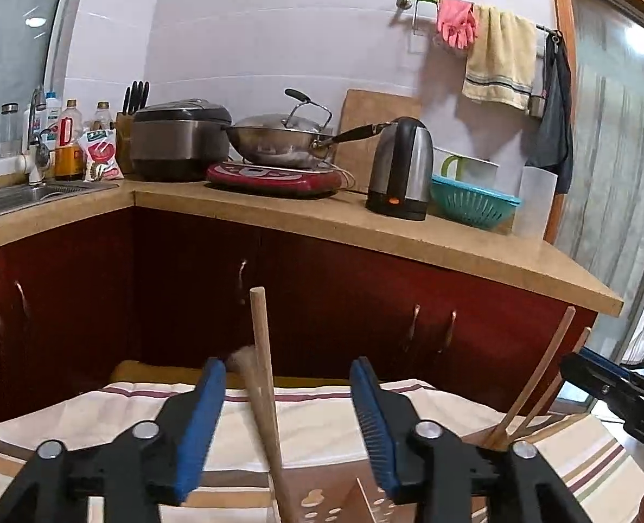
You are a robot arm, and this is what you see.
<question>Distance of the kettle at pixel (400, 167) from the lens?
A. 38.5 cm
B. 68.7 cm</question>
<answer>B. 68.7 cm</answer>
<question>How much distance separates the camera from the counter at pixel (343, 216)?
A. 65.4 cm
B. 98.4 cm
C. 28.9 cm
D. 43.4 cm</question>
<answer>A. 65.4 cm</answer>
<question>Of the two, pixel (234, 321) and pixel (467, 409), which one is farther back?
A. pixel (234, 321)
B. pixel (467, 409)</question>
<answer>A. pixel (234, 321)</answer>
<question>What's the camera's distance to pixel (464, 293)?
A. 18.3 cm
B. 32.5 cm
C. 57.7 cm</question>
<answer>C. 57.7 cm</answer>
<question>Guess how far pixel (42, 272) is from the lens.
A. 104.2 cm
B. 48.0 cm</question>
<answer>B. 48.0 cm</answer>
